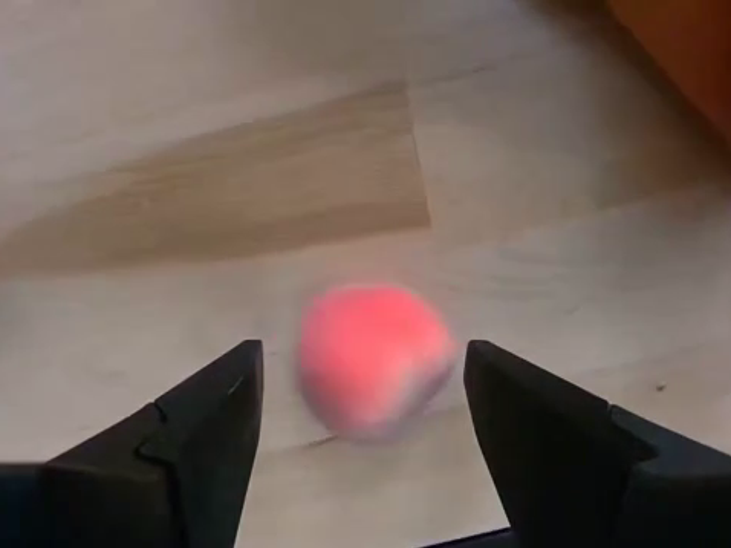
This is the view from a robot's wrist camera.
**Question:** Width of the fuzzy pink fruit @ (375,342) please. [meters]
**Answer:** 0.040 m.

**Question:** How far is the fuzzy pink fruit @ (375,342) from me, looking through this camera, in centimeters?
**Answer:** 12.0 cm.

